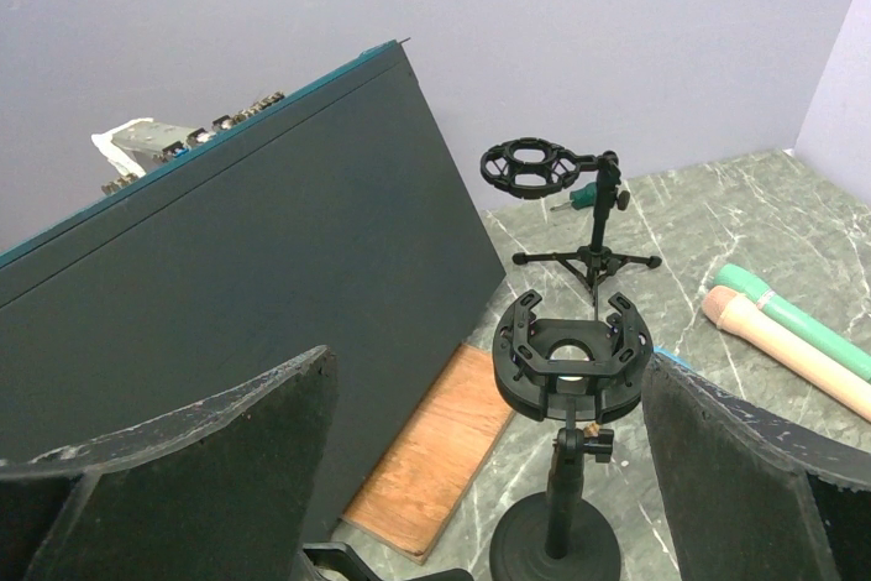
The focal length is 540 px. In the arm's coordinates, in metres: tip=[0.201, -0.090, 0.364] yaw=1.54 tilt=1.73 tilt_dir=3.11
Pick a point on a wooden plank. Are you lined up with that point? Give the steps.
Wooden plank: pixel (440, 449)
Spot straight below the gripper: below the image
Gap right in the image ≈ -0.056 m
Gap up in the image ≈ 0.182 m
Image right, in the arm's axes = (cos(yaw), sin(yaw)) = (cos(1.54), sin(1.54)) = (0.031, 1.000)
Image up, in the arm's axes = (-sin(yaw), cos(yaw)) = (-1.000, 0.031)
Move = gap right × image right + gap up × image up = -0.056 × (0.031, 1.000) + 0.182 × (-1.000, 0.031) = (-0.184, -0.050) m
New position = tip + move = (0.201, -0.090) + (-0.184, -0.050) = (0.017, -0.140) m
Distance to move = √((-0.184)² + (-0.050)²) = 0.191 m
Lined up (within 0.02 m)? 0.191 ≥ 0.02, so no
